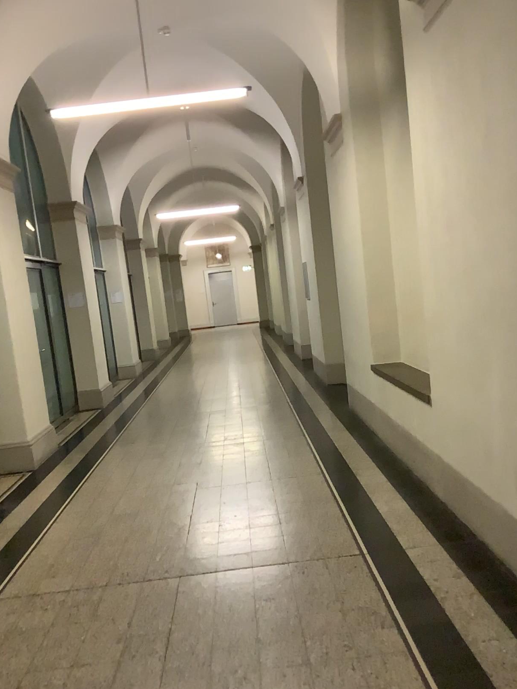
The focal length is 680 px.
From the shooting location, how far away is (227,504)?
15.7 feet

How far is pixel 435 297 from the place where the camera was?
4020mm

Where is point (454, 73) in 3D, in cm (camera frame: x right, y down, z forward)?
(96, -132, 335)

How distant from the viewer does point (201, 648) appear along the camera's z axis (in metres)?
2.90

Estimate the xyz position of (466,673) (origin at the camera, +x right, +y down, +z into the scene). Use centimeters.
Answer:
(78, 123, 251)

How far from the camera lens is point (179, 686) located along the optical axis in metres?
2.64

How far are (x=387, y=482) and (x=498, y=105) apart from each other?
9.17ft

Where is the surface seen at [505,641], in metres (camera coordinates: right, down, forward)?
(0.98, 1.18, 2.68)

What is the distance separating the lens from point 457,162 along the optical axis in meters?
3.43

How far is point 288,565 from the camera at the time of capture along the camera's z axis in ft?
12.1

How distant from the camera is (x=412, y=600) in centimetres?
312

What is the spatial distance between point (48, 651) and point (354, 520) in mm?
1997

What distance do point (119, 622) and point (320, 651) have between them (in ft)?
3.34

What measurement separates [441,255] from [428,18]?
1.25 m

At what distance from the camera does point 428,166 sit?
3.90 m

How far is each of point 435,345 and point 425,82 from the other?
151cm

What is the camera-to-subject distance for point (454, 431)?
3970 millimetres
